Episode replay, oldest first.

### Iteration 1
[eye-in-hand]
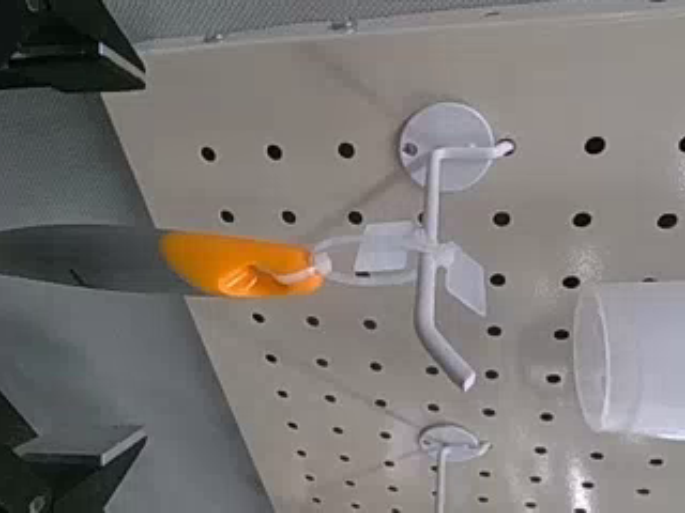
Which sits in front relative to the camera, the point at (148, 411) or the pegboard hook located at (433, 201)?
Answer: The pegboard hook located at (433, 201).
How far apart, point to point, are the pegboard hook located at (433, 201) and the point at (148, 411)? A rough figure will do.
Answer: 34 cm.
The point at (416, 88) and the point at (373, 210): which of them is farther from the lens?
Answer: The point at (373, 210).
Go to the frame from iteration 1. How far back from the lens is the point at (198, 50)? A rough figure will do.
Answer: 17 cm.

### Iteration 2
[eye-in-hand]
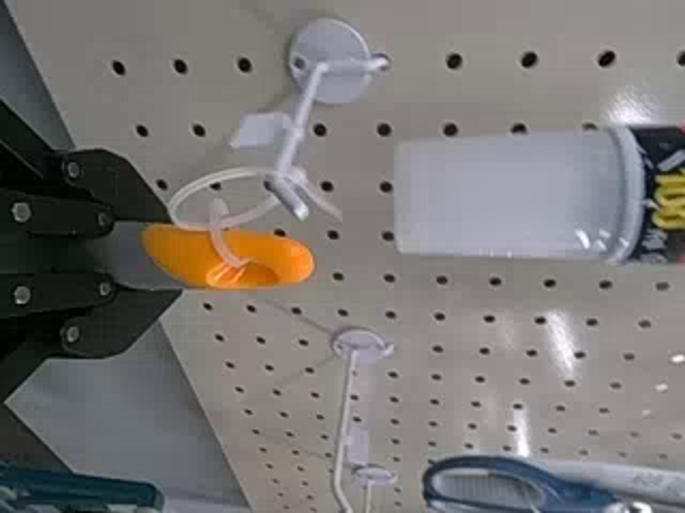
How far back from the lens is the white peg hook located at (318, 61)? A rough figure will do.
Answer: 19 cm.
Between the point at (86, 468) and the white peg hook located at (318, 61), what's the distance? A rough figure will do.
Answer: 61 cm.
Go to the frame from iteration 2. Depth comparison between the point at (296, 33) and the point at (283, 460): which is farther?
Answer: The point at (283, 460).

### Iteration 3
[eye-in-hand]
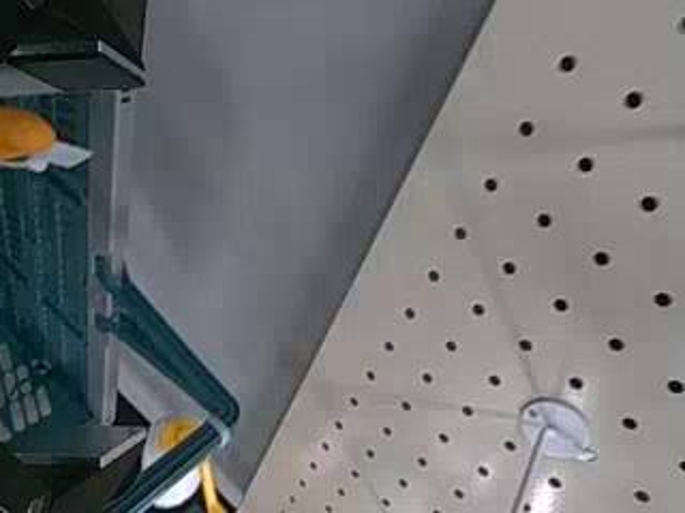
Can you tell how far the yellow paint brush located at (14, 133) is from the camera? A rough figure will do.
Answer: 13 cm.
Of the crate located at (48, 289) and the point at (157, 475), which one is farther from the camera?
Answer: The crate located at (48, 289).
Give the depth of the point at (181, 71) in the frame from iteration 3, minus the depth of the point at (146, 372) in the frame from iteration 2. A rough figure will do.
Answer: -6 cm.
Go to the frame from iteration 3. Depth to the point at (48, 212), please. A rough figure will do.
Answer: 29 cm.
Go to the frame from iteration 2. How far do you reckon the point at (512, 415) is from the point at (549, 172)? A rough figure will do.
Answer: 27 cm.
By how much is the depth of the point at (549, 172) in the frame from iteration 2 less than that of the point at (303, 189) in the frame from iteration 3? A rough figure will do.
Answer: 22 cm.
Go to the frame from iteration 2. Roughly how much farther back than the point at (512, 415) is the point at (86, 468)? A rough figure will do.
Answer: 27 cm.
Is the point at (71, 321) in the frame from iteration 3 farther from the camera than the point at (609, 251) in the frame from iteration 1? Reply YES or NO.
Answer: YES.
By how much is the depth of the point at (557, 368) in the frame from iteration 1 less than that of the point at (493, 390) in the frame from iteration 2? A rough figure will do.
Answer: 10 cm.
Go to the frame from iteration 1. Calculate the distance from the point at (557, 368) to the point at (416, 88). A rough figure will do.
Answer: 14 cm.
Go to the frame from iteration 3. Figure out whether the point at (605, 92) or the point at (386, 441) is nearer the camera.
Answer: The point at (605, 92).
